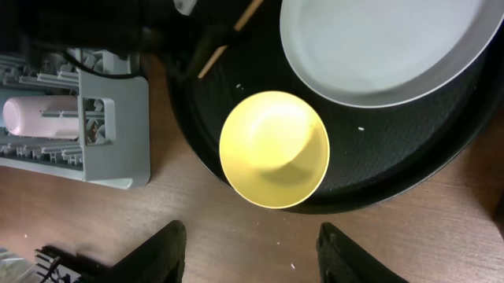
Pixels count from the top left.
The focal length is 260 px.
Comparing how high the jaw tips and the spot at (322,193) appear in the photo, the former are lower.
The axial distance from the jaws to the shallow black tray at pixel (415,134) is 15.6 cm.
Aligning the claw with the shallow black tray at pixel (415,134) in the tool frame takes 16.0 cm to the right and 2.6 cm down.
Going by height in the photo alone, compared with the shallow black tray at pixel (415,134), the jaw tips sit lower.
